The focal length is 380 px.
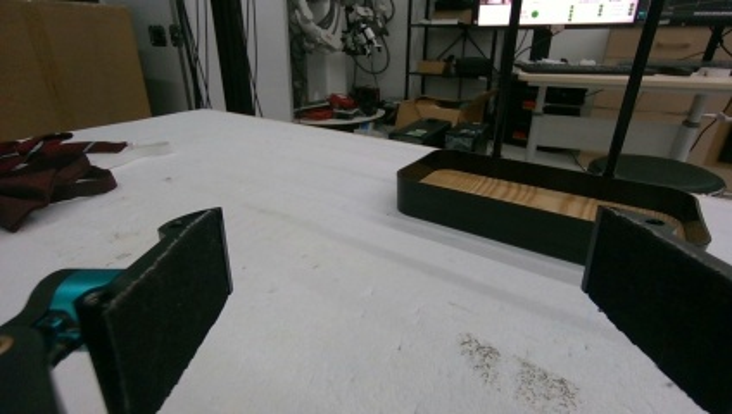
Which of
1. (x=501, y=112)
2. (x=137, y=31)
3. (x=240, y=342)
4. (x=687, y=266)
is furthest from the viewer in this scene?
(x=137, y=31)

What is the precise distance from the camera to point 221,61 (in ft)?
4.513

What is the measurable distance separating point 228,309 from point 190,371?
0.131 ft

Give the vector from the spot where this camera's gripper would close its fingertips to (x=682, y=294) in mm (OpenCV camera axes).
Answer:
(48, 9, -46)

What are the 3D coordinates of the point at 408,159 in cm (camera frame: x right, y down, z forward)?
(4.7, -5.3, 42.9)

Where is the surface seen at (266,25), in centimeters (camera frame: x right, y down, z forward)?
(-59.6, -107.9, 222.6)

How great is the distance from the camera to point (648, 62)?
4.568 feet

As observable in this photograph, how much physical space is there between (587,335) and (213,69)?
156.3 cm

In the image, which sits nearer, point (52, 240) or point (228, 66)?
point (52, 240)

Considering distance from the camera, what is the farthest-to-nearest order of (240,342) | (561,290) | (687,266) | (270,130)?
(270,130) → (561,290) → (240,342) → (687,266)

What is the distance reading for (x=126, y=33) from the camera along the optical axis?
1.678m

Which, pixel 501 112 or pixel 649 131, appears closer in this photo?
pixel 501 112

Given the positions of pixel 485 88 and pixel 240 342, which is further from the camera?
pixel 485 88

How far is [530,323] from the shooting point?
0.188 meters

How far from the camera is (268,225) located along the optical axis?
0.284 meters

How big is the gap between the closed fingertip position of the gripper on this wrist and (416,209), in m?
0.179

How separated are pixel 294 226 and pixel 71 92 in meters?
1.824

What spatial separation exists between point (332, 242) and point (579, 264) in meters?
0.160

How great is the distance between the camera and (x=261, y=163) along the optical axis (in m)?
0.416

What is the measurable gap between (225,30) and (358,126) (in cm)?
170.2

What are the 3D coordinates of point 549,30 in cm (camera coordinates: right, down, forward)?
(75.0, -72.1, 152.7)

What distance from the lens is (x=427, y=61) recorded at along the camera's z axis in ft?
9.985

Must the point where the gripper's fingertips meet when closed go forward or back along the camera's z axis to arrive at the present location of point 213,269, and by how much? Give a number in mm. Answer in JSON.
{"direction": "back", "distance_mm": 29}

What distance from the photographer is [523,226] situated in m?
0.248

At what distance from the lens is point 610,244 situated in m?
0.086

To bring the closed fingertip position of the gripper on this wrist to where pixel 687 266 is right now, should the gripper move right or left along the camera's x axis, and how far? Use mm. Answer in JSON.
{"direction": "right", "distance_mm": 48}

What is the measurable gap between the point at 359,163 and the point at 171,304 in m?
0.357
